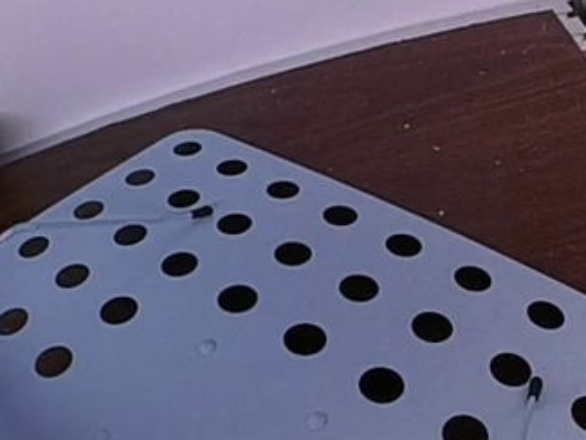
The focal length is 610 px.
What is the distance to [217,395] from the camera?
259mm

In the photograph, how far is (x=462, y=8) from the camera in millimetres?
465

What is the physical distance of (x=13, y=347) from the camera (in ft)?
0.94

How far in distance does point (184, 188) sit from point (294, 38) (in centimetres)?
17.1

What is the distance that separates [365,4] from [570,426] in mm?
343

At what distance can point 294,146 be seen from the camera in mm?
416

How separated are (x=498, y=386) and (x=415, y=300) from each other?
0.06 m

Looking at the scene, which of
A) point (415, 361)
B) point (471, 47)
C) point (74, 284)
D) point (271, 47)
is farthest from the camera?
point (271, 47)

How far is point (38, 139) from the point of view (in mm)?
510

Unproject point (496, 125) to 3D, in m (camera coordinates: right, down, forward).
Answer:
(0.133, -0.063, 0.384)

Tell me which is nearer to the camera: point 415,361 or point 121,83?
point 415,361

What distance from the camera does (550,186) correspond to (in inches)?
13.66

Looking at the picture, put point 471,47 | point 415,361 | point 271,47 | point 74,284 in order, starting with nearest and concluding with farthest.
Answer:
point 415,361 → point 74,284 → point 471,47 → point 271,47

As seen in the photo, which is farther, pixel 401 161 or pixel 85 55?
pixel 85 55

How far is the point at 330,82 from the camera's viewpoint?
17.60 inches

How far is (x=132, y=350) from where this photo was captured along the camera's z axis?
0.922 feet

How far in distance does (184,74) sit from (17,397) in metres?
0.31

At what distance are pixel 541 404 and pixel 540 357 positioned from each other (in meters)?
0.03

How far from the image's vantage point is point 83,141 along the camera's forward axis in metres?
0.48

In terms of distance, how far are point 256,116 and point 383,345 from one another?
223 mm

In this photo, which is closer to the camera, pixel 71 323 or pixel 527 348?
pixel 527 348

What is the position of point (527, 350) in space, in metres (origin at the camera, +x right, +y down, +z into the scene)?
(0.111, 0.059, 0.270)

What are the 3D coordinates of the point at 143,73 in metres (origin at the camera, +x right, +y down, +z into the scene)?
(-0.121, -0.123, 0.486)
